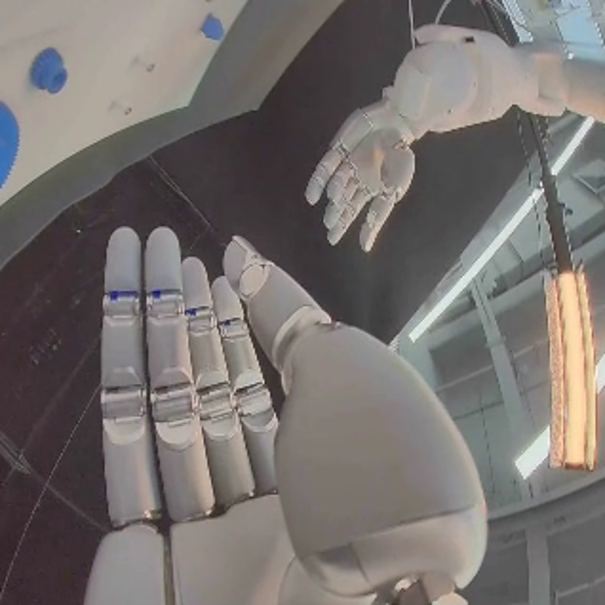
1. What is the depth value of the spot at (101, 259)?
64.4 centimeters.
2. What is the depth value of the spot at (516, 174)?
109.5 centimeters.
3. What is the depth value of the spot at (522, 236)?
244.8 centimeters.
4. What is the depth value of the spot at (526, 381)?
207.0 centimeters.
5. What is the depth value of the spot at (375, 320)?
131.8 centimeters.
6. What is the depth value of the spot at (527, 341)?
217.8 centimeters.
